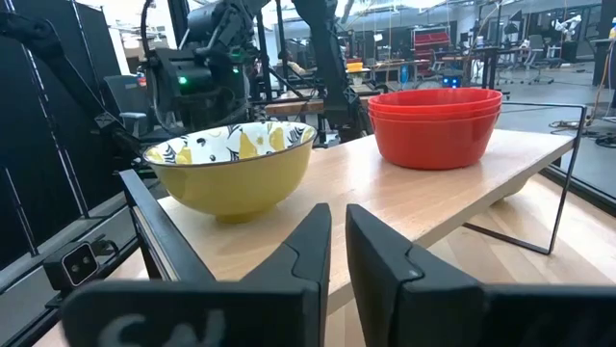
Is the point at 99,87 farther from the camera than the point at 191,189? Yes.
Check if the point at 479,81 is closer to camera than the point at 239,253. No.
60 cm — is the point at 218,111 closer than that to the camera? Yes.
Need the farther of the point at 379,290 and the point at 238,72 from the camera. point at 238,72
